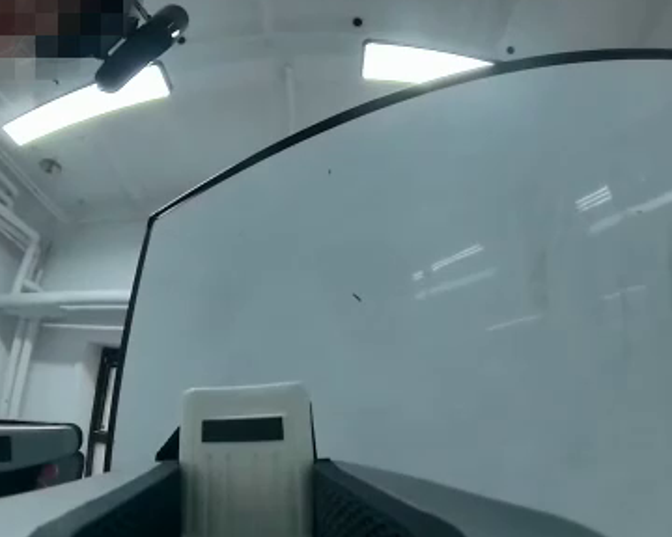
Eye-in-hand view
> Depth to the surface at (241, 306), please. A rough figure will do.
13 in
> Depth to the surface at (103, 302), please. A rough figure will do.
62 in
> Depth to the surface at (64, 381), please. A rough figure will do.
61 in
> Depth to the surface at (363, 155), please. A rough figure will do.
14 in
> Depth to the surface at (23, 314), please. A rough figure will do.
59 in
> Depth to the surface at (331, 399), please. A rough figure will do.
9 in
